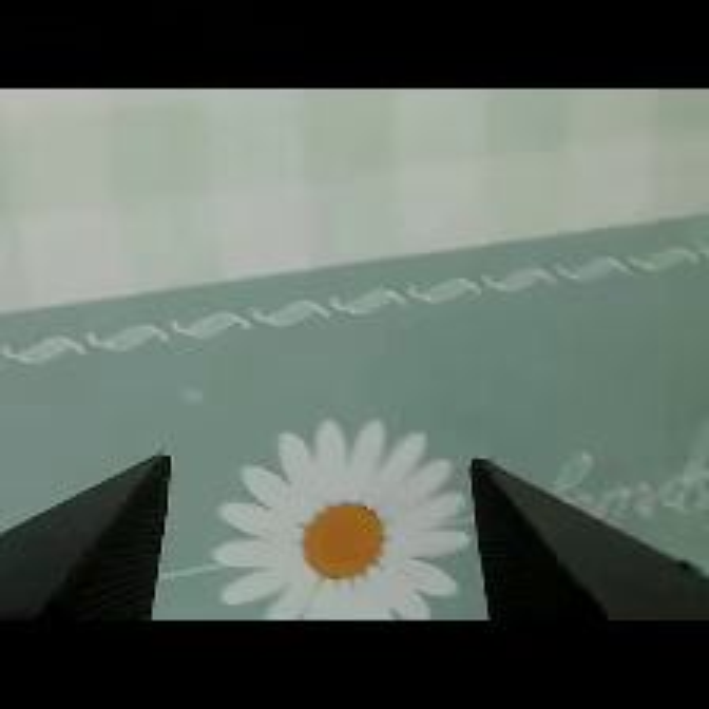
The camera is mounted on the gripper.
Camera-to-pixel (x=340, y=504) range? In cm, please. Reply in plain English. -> Roughly 34.8 cm.
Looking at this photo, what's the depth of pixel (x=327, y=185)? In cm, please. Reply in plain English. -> Pixel (x=327, y=185) sits about 32.2 cm away.
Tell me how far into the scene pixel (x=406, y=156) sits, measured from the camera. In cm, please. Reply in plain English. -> 32.5 cm, roughly.
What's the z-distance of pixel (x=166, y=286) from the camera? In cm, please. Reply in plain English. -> I'd say 32.0 cm.
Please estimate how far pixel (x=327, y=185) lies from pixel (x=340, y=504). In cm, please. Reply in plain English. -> 14.3 cm
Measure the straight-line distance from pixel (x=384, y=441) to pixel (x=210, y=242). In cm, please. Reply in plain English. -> I'd say 11.8 cm.
